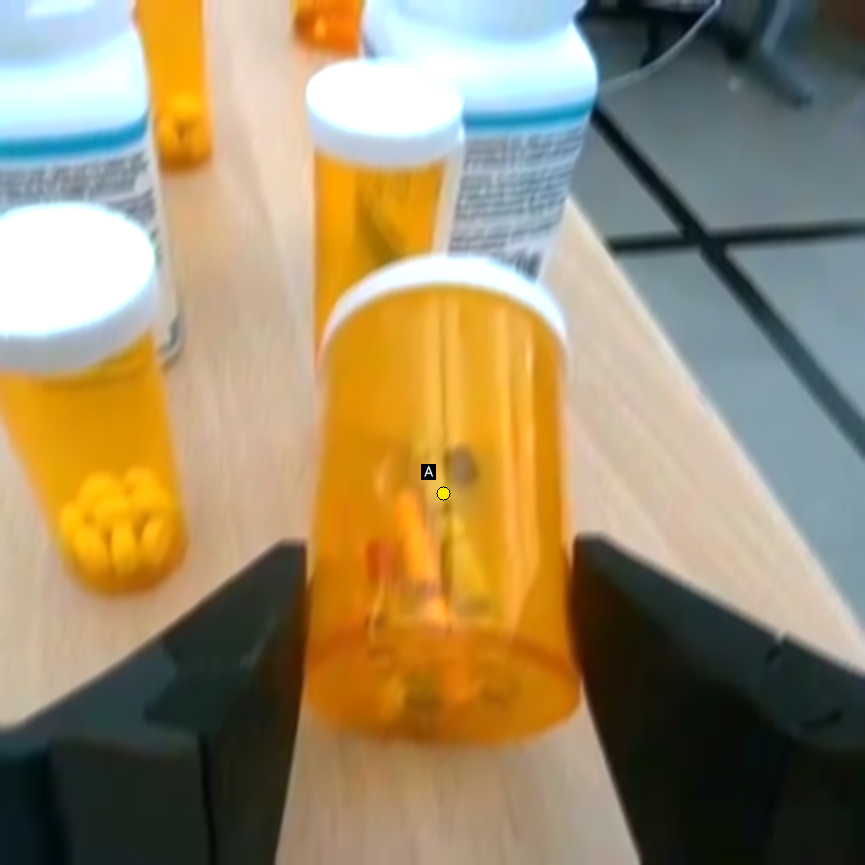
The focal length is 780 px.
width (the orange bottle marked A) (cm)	3.4
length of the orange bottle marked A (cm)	6.8
